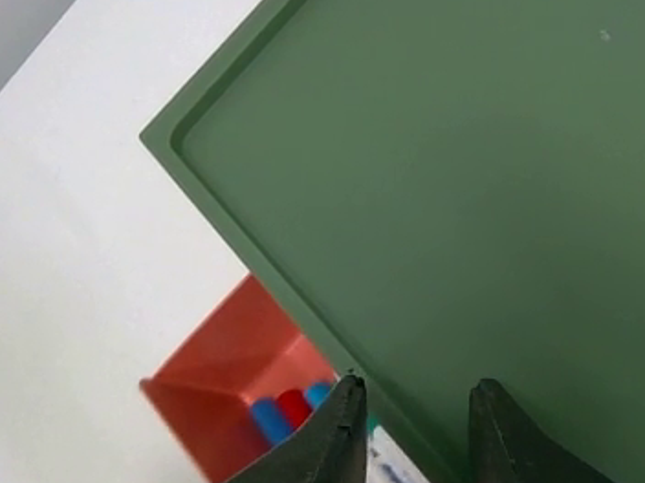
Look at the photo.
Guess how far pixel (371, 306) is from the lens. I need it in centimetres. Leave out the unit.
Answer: 16.9
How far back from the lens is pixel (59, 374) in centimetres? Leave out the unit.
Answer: 51.7
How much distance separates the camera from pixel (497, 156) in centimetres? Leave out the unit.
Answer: 16.6
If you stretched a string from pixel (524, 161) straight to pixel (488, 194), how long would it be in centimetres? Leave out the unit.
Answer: 1.1
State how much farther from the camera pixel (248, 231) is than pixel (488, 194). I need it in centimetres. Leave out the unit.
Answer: 3.0
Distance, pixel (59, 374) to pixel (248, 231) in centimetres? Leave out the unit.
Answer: 37.2
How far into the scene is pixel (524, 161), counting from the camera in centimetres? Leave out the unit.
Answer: 16.2
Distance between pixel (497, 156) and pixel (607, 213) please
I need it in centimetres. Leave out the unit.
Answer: 3.0
